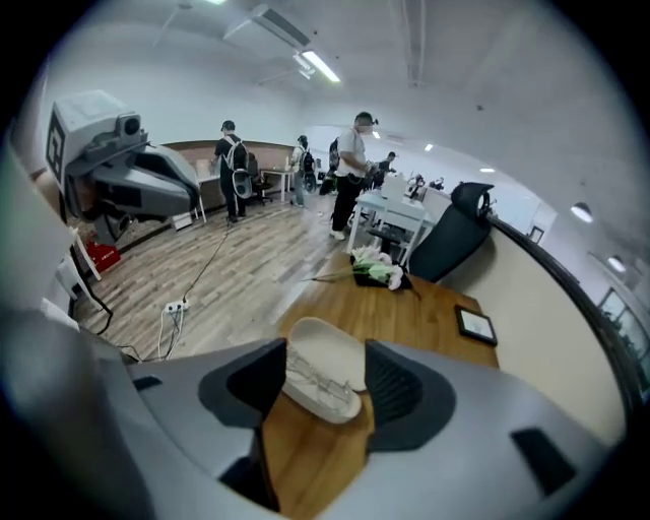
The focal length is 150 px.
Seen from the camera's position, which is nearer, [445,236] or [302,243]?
[445,236]

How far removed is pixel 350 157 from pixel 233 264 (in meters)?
1.80

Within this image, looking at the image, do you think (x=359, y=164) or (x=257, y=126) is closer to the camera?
(x=359, y=164)

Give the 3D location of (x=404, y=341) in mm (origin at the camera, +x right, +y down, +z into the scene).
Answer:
(182, 185, 311)

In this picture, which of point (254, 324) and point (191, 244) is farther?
point (191, 244)

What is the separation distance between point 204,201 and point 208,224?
0.73 meters

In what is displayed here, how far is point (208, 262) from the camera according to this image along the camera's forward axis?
149.2cm

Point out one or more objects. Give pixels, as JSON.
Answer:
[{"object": "case", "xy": [326, 355]}]

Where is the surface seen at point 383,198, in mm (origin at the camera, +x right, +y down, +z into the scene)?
(678, -761, 1690)

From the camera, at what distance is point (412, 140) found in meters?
3.10

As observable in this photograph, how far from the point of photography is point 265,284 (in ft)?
4.52

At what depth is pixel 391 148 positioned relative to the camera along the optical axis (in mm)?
3486

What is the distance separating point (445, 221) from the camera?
0.75 meters

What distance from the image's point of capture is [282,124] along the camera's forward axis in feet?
10.10

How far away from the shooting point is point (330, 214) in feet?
10.62

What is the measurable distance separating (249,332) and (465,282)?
1.34 meters

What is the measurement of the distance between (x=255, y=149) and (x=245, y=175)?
4.976 feet

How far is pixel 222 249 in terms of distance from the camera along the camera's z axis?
1.73 m
